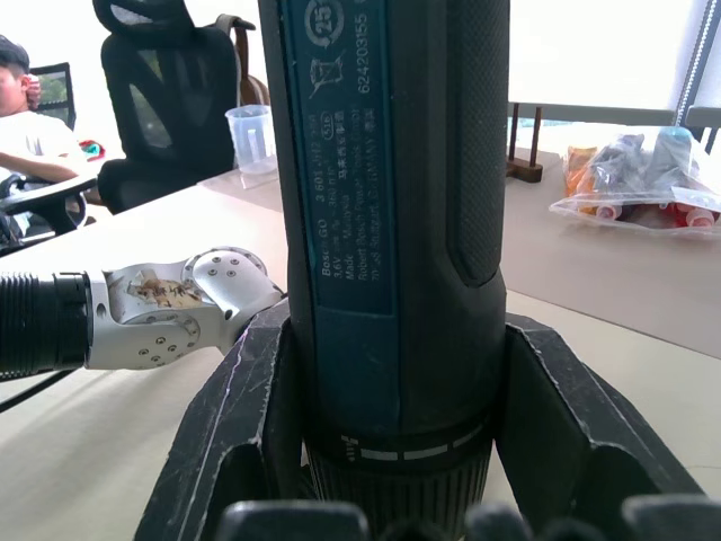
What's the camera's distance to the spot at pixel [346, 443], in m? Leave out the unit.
0.074

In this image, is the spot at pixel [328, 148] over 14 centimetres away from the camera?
No.

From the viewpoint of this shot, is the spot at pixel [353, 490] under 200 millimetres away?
Yes.

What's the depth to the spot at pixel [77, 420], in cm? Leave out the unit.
30.4

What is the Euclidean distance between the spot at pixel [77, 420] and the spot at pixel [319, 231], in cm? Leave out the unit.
32.9

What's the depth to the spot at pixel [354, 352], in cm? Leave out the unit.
6.7

